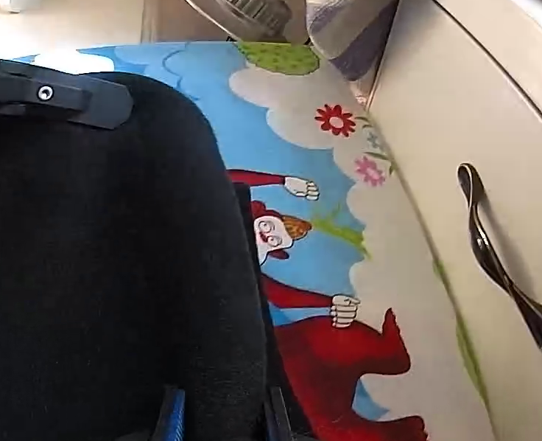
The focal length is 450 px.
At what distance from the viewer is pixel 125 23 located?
1.711ft

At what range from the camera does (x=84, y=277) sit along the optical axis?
120 mm

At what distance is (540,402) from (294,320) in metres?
0.15

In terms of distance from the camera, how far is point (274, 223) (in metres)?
0.30

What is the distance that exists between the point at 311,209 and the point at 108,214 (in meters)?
0.20

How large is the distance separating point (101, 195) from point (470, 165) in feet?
0.73

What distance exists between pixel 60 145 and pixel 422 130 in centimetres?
26.0

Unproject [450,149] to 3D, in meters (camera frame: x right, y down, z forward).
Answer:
(0.121, -0.051, 0.290)

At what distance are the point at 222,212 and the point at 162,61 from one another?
0.32 meters

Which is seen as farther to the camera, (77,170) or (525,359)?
(525,359)

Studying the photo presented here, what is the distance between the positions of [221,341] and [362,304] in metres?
0.17

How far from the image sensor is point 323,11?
1.086 ft

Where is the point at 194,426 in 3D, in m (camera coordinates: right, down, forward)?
(-0.018, 0.048, 0.097)

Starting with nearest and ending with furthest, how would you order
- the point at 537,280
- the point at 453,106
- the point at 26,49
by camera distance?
the point at 537,280, the point at 453,106, the point at 26,49

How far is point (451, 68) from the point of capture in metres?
0.28

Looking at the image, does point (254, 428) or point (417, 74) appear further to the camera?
point (417, 74)

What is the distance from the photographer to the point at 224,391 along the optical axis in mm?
105

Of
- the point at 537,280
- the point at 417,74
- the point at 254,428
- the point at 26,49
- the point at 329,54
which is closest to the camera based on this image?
the point at 254,428

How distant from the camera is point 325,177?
1.104 feet

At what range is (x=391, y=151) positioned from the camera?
37.0 cm

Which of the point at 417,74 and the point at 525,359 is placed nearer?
the point at 525,359

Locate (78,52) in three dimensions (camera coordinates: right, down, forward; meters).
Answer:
(-0.187, -0.176, 0.409)

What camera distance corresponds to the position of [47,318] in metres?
0.11
